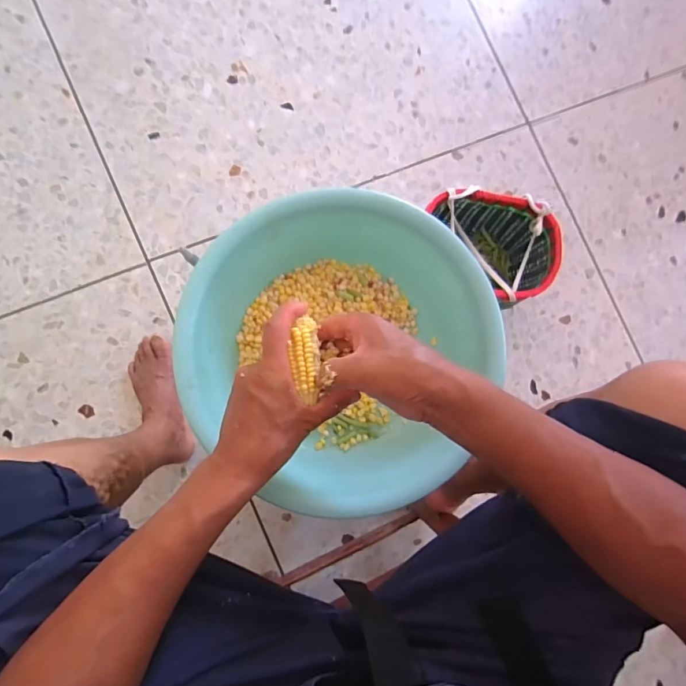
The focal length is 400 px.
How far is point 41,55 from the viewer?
0.827 metres

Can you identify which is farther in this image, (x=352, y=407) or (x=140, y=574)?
(x=352, y=407)

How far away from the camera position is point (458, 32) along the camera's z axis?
978 millimetres

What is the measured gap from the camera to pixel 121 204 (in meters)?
0.806

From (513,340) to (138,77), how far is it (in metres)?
0.950

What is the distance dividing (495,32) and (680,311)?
767mm

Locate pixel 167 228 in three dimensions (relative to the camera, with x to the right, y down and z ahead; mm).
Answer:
(-349, -224, 811)

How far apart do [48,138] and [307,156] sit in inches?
20.00

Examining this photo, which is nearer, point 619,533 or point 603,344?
point 619,533

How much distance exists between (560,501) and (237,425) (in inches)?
9.95

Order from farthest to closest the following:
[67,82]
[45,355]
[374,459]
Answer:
[67,82], [45,355], [374,459]

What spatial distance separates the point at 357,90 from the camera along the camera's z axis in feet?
3.002

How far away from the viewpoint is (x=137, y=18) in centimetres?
87.4

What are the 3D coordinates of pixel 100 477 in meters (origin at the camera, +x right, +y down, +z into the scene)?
(-0.265, 0.148, 0.426)

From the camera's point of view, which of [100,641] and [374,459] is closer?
[100,641]

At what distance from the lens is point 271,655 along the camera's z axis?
34.4 centimetres

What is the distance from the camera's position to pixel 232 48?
35.06 inches

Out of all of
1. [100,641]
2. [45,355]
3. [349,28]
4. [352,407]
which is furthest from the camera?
[349,28]

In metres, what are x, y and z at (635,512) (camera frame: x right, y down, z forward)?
(0.194, 0.114, 0.264)

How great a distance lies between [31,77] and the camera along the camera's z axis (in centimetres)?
81.9

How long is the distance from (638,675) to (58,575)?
1.092 meters

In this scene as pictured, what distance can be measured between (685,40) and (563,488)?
1.339 meters

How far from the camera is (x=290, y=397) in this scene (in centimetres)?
33.4
